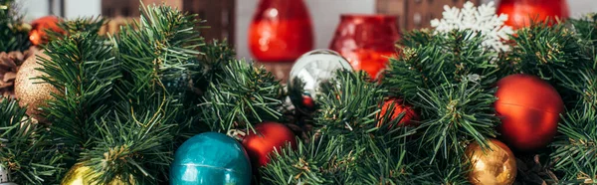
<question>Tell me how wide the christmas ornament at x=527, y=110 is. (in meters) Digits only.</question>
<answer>0.068</answer>
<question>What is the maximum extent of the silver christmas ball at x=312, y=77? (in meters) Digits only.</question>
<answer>0.067</answer>
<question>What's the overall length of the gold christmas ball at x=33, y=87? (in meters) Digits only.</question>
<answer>0.056</answer>
